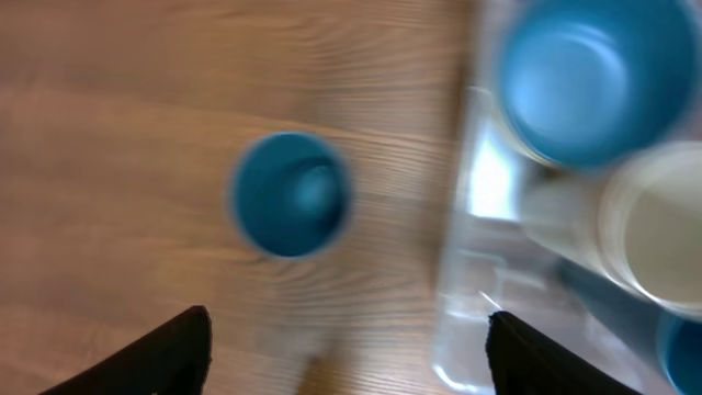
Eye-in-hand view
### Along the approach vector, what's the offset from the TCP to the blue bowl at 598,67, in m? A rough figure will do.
Around 0.31 m.

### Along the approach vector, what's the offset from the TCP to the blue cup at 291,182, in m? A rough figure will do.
Around 0.28 m.

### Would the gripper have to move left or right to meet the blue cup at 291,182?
Left.

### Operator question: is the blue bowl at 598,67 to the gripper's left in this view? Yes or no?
No.

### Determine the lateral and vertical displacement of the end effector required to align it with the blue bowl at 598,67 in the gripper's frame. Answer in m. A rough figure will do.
0.25 m to the right, 0.03 m up.

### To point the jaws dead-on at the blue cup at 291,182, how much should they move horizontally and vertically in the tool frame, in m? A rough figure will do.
0.07 m to the left, 0.08 m down.

